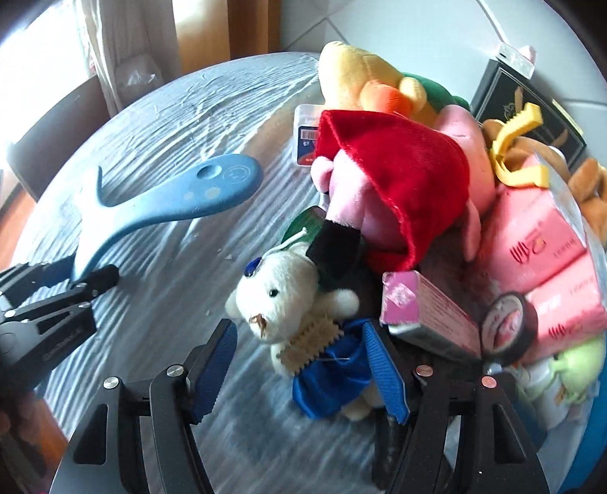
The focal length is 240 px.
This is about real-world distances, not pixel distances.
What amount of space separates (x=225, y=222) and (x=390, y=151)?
0.132 metres

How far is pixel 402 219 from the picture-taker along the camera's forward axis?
0.363ft

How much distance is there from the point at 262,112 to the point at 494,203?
0.290 metres

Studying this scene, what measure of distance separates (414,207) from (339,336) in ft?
0.247

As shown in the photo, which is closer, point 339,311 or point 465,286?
point 339,311

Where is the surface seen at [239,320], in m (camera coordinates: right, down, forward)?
(-0.041, 0.047, 0.143)

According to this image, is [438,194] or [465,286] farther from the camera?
[465,286]

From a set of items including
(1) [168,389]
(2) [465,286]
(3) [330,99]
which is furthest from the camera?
(3) [330,99]

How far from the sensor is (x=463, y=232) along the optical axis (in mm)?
142

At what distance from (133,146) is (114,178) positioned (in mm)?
67

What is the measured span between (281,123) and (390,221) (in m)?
0.209

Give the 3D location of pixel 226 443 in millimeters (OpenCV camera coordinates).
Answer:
(-46, 117, 100)

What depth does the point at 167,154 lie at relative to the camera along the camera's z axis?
22.9 cm

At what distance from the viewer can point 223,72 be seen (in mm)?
393

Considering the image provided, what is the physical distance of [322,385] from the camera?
0.101 metres

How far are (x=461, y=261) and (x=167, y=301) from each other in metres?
0.230

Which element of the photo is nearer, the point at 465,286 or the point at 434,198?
the point at 434,198

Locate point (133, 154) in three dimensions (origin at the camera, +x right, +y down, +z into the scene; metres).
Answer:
(-0.218, -0.124, 0.232)

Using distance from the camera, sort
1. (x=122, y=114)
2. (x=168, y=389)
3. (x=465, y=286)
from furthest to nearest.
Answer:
(x=122, y=114) → (x=465, y=286) → (x=168, y=389)

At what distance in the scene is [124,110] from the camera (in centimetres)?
31.7

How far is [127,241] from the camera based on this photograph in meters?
0.167

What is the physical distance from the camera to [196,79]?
37.3 cm

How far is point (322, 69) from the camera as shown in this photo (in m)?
0.172
